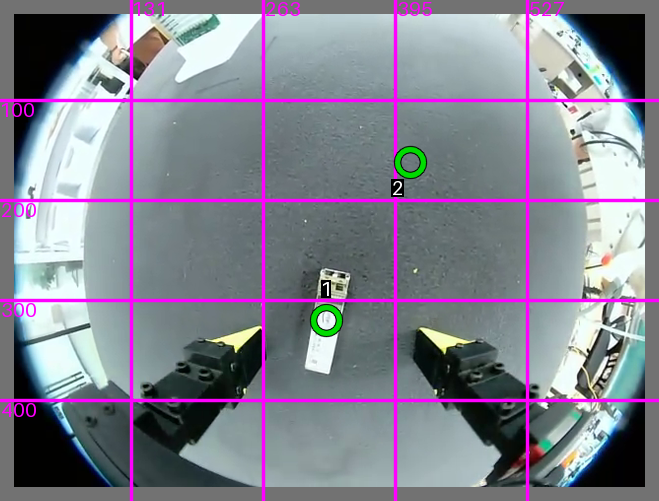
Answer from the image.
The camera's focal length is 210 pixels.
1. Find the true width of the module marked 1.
About 14 millimetres
